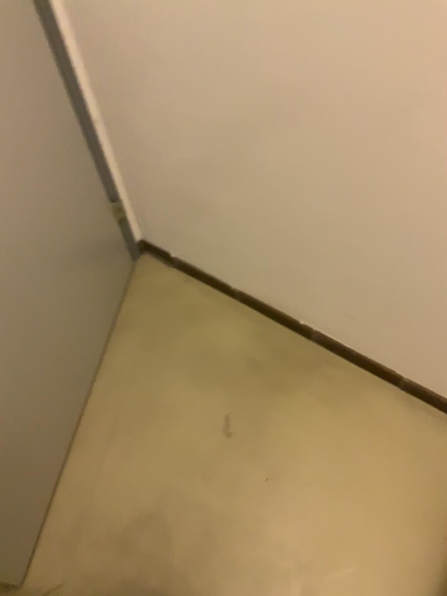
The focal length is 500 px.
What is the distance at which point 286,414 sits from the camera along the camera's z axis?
130 centimetres

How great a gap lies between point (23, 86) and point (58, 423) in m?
0.76

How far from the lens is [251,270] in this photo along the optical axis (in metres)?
1.34

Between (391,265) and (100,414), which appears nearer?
(391,265)

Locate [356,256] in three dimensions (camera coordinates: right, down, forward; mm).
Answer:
(277, -74, 1042)

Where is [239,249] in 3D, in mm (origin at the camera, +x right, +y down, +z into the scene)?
(45, -110, 1297)

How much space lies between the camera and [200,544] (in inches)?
45.0

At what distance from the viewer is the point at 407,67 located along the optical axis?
0.69 metres

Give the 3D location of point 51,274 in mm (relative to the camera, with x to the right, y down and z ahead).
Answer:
(-380, -38, 1116)

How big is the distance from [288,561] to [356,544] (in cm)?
15

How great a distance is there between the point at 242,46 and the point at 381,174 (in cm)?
31

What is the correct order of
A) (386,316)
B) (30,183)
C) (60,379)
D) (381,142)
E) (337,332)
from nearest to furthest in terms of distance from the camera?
(381,142)
(30,183)
(386,316)
(60,379)
(337,332)

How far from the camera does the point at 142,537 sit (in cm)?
116

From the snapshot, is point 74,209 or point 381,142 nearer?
point 381,142

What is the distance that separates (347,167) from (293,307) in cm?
55

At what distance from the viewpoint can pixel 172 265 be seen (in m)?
1.60

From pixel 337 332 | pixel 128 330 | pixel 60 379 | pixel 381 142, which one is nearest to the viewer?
pixel 381 142

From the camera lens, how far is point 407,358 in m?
1.21

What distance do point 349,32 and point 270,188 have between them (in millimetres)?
383

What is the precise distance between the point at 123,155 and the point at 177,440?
743 millimetres

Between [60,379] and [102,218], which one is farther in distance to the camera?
[102,218]

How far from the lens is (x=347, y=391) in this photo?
4.33ft

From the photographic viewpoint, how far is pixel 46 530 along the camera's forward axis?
1187 mm
